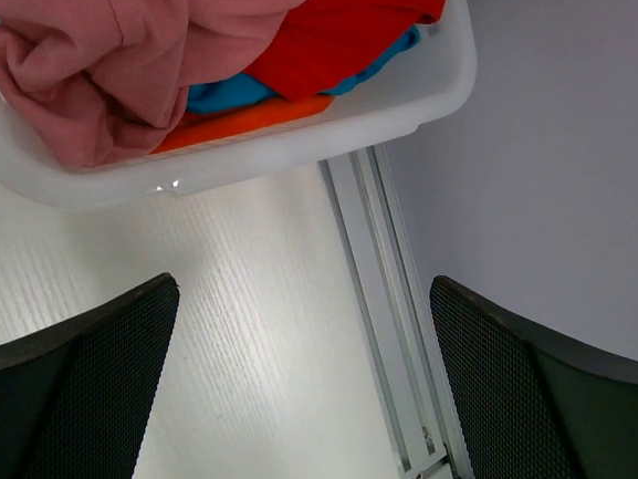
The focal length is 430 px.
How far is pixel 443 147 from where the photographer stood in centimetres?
34.3

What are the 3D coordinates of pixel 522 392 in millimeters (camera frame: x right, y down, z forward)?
(42, 31, 90)

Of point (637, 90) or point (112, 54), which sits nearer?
point (112, 54)

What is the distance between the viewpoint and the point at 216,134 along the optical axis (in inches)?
8.71

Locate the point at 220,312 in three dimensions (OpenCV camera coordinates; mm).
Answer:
(-67, 50, 294)

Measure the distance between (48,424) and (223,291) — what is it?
217 millimetres

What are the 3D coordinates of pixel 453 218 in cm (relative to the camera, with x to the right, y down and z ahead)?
(11.1, -1.7, 35.9)

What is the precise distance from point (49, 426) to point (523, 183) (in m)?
0.297

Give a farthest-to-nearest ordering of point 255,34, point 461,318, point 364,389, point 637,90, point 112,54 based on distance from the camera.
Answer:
point 364,389 → point 637,90 → point 255,34 → point 112,54 → point 461,318

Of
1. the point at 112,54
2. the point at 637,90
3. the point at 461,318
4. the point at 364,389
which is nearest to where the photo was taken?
the point at 461,318

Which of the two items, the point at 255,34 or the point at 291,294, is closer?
the point at 255,34

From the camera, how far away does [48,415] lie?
78 millimetres

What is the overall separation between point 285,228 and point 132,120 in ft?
0.473

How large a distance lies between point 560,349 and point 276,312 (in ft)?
0.792

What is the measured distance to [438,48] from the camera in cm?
26.7

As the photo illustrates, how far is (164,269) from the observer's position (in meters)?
0.277

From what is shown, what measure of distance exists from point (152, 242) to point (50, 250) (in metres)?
0.057

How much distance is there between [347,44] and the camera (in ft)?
0.749

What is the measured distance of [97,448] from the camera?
0.097 meters

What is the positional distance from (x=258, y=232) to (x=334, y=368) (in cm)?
12.2

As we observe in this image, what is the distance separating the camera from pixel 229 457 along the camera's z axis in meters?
0.299

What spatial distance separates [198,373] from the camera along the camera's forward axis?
0.946ft

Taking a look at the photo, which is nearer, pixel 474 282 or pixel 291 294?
pixel 291 294
